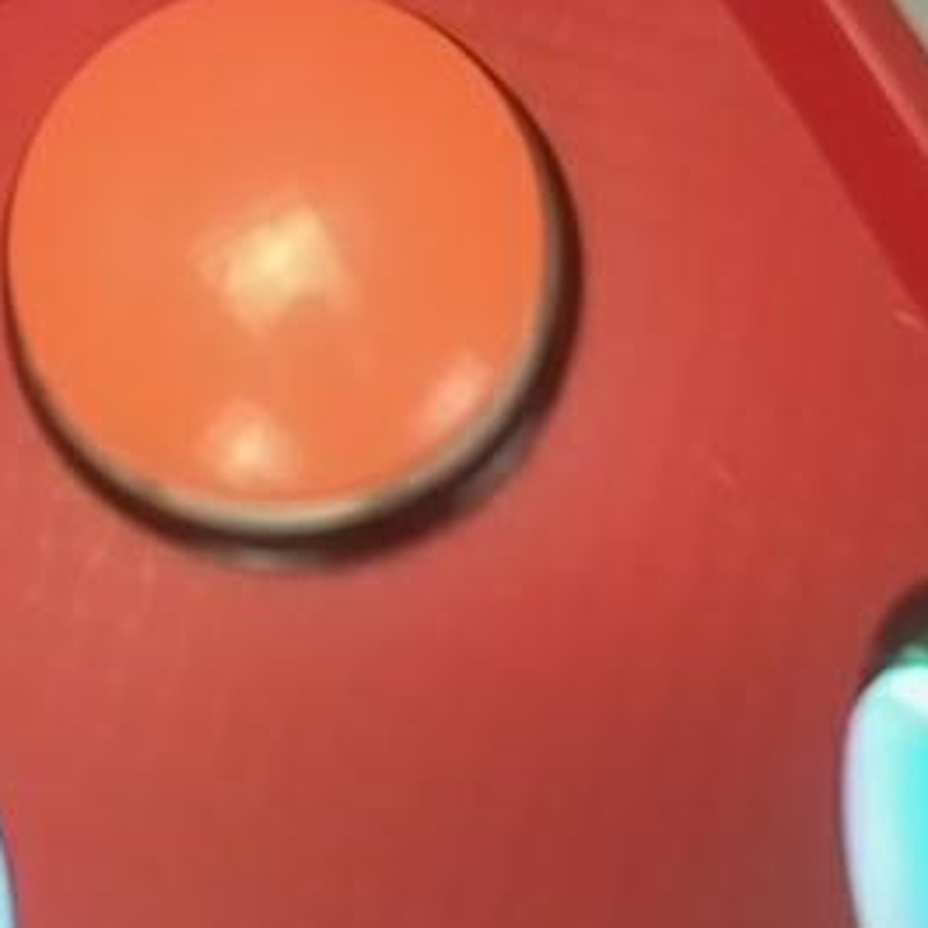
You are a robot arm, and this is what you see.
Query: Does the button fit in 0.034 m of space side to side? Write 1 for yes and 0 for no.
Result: 0
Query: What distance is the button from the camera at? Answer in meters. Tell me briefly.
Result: Roughly 0.151 m.
